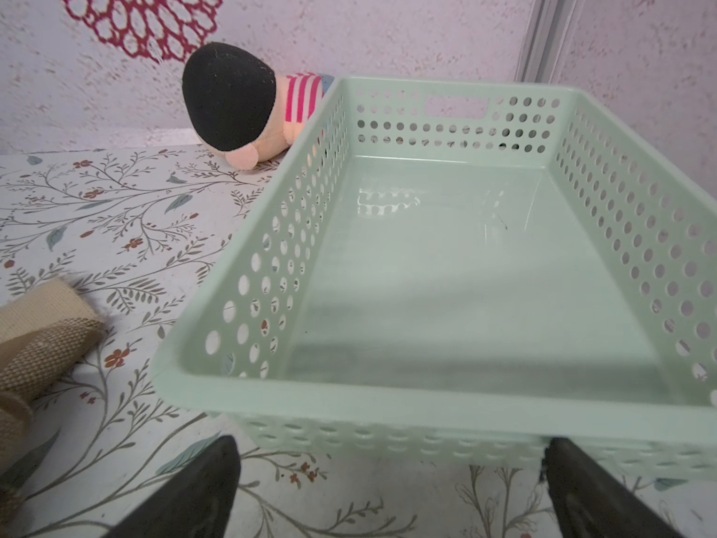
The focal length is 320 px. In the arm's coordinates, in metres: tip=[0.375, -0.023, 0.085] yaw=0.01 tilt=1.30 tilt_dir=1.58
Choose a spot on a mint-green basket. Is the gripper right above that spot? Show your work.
Mint-green basket: at (435, 273)
Where the gripper would land: (394, 523)
Gap right in the image ≈ 0.032 m
Gap up in the image ≈ 0.151 m
Image right, in the arm's axes = (cos(yaw), sin(yaw)) = (cos(0.01), sin(0.01)) = (1.000, 0.010)
Image up, in the arm's axes = (-sin(yaw), cos(yaw)) = (-0.010, 1.000)
Move = gap right × image right + gap up × image up = 0.032 × (1.000, 0.010) + 0.151 × (-0.010, 1.000) = (0.030, 0.151) m
Target = tip + move = (0.375, -0.023) + (0.030, 0.151) = (0.405, 0.128) m
Distance to move = √(0.030² + 0.151²) = 0.154 m
Lined up (within 0.02 m)? 0.154 ≥ 0.02, so no
